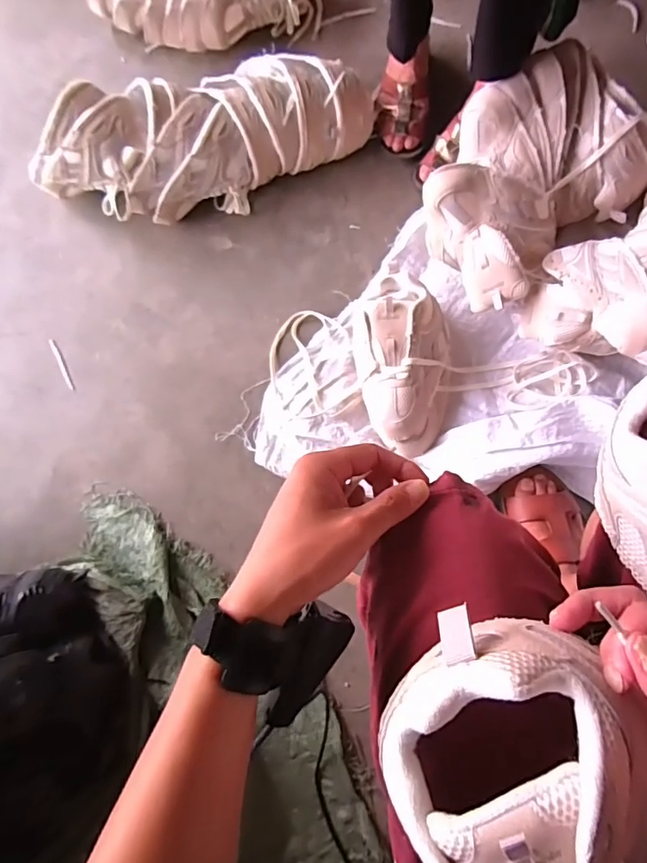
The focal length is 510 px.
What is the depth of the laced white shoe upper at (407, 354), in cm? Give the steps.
Opposite edges: (401, 272), (401, 456)
Actual size ≈ 28.1 cm
Apparent size = 456 − 272 = 184 px
Depth = focal length × actual size / apparent size = 510 × 28.1 / 184 = 77.9 cm
